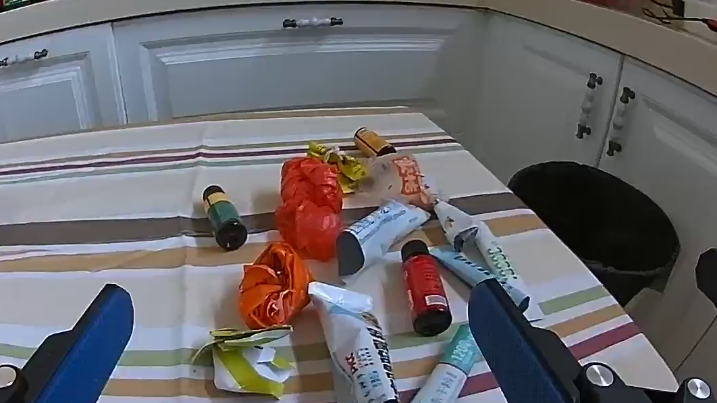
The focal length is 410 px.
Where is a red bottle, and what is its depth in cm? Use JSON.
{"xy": [429, 306], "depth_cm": 21.5}
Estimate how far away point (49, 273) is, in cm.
26.5
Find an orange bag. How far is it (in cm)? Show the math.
Position in the image: (276, 281)
Edge pixels: (250, 264), (294, 315)
Size in pixels = √((294 − 250)² + (315 − 264)²) = 67 px
True size ≈ 3.8 cm
Distance from the camera = focal length × true size / size in pixels = 410 × 3.8 / 67 = 23.3 cm
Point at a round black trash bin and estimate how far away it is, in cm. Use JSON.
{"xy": [617, 230], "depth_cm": 50.4}
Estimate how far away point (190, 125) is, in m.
0.514
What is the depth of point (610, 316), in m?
0.213
